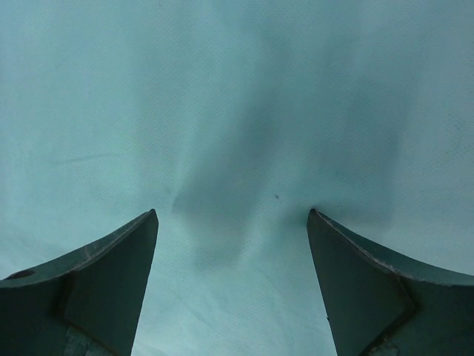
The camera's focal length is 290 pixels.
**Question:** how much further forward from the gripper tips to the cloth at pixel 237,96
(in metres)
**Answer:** 0.048

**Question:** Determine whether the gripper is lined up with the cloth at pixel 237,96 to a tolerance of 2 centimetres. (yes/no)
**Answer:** No

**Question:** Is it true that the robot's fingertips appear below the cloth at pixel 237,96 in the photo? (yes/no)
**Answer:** Yes

